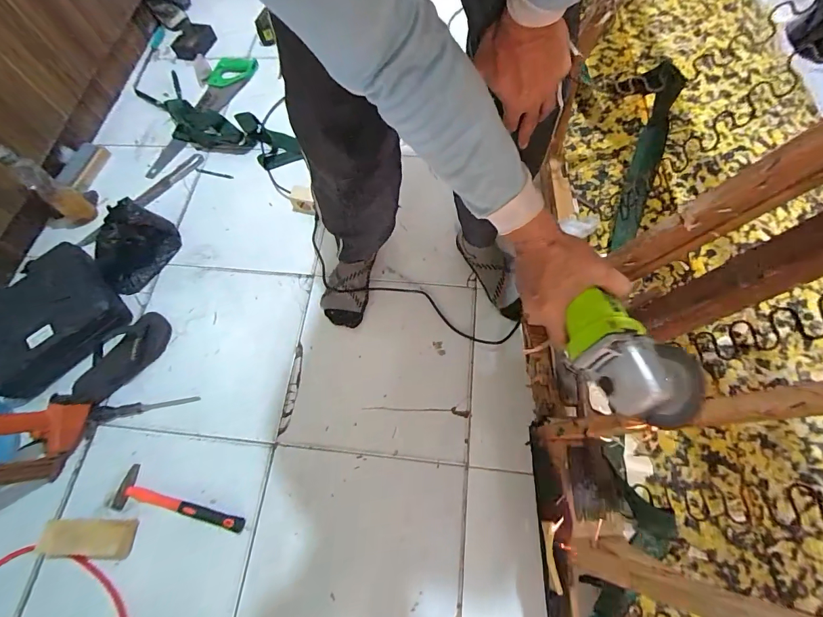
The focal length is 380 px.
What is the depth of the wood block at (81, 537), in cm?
71.8
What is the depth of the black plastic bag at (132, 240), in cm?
91.5
